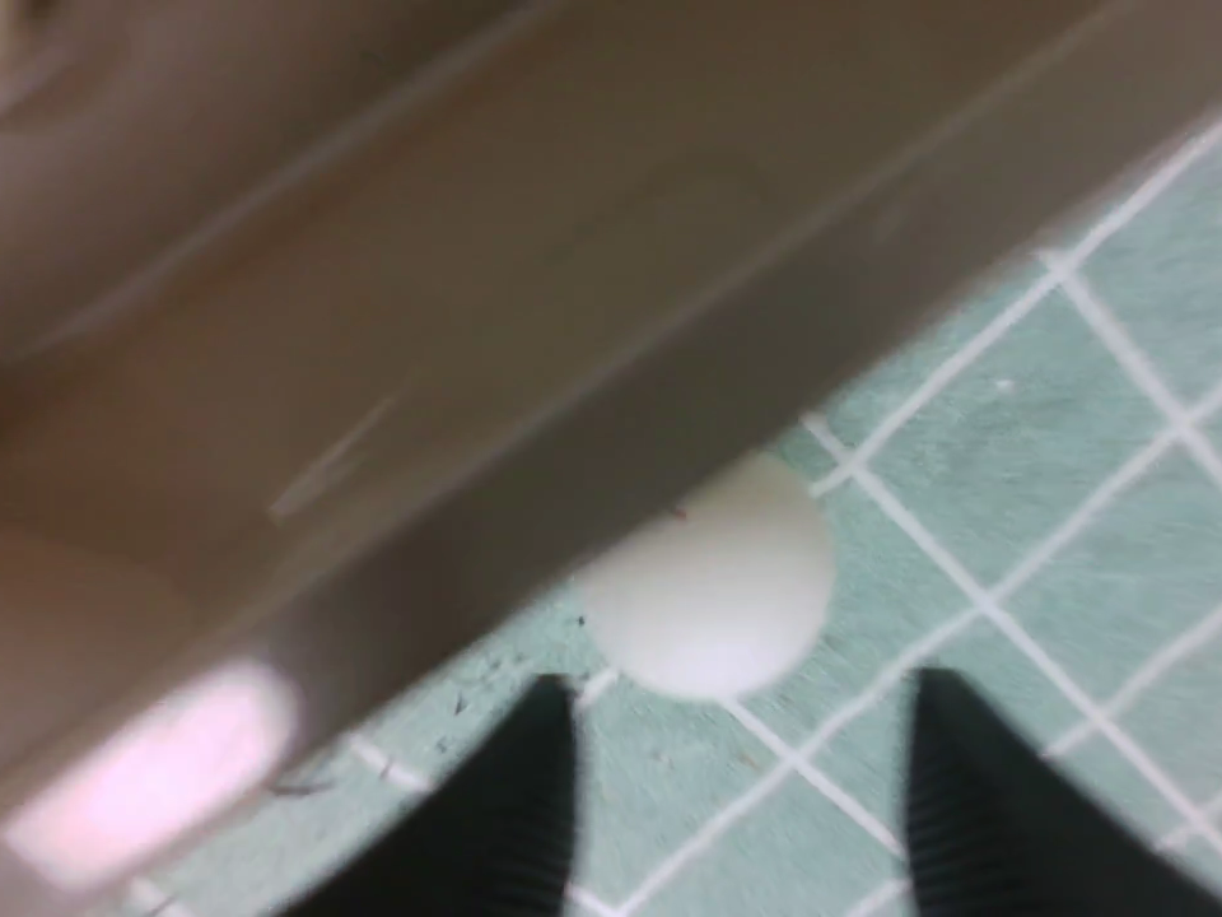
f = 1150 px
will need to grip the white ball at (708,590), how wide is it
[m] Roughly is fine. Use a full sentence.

The estimated width of the white ball at (708,590) is 0.04 meters.

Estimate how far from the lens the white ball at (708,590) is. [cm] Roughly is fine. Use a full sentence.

From the lens, the white ball at (708,590) is about 16 centimeters away.

